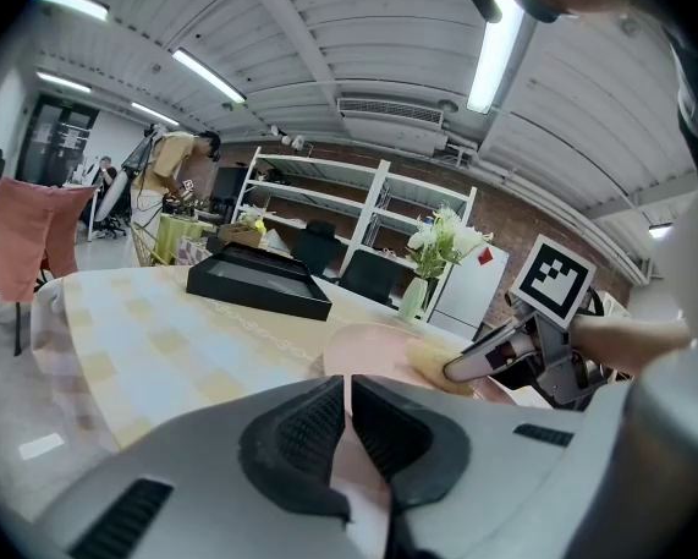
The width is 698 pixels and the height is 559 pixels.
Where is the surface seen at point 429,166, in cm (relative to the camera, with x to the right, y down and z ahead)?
(111.5, -156.3, 223.6)

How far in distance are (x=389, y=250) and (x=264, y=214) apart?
5.576 ft

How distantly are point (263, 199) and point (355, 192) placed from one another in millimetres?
1623

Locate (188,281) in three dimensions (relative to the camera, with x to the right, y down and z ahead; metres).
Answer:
(-0.219, 0.002, 0.206)

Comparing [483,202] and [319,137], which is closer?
[483,202]

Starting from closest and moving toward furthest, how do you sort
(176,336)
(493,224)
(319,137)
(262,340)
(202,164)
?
(176,336), (262,340), (493,224), (319,137), (202,164)

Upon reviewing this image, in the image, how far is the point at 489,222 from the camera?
6.812ft

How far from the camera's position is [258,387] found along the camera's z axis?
0.128 m

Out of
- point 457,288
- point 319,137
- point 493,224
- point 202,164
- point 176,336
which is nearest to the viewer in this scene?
point 176,336

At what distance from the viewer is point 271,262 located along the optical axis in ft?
1.606

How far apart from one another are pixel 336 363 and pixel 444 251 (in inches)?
13.87

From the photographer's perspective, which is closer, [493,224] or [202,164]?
[493,224]

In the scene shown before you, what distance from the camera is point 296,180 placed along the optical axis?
2.756 m

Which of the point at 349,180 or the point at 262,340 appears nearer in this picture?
the point at 262,340

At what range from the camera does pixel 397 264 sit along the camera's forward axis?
1.706 meters

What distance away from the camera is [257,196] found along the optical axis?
284.3 cm

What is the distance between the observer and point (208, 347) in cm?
14.2

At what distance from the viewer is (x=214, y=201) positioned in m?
2.964

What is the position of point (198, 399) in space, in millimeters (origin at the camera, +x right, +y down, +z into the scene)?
(-104, 82, 92)

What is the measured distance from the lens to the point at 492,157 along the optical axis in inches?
70.94

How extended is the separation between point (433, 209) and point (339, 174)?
51.50 inches

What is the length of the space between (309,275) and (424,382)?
13.34 inches

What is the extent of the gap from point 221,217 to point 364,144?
2.812m
